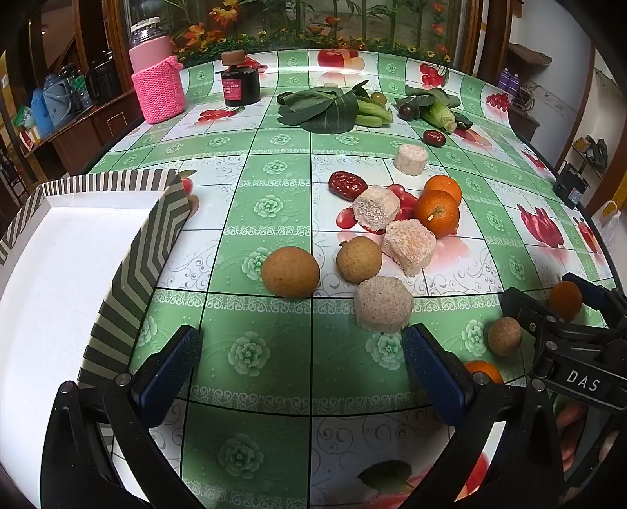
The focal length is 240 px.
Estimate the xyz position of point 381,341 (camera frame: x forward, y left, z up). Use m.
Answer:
(0.109, -0.039, -0.042)

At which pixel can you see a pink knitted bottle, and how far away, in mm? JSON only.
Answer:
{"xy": [156, 78], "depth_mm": 231}

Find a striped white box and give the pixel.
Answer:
[58, 250]

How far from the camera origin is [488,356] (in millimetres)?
98

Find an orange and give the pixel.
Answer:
(485, 369)

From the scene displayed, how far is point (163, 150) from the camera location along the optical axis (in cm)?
22.8

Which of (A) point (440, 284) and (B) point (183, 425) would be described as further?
(A) point (440, 284)

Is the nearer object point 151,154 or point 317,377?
point 317,377

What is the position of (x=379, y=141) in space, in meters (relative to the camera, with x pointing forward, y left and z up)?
(0.225, -0.082, 0.122)

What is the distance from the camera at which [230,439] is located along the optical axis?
0.263 feet

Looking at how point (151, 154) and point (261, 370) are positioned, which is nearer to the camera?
point (261, 370)

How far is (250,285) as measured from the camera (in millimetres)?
128

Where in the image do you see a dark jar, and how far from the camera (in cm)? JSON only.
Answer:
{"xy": [240, 82], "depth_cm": 26.8}

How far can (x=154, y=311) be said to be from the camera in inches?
4.64

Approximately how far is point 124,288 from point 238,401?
79mm

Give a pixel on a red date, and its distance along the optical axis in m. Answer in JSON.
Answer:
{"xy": [347, 185], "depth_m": 0.158}

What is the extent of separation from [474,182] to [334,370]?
0.23 m

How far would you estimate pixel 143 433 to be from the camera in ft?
0.13

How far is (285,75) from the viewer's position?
364 mm

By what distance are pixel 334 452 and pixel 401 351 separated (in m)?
0.06

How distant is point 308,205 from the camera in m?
0.16
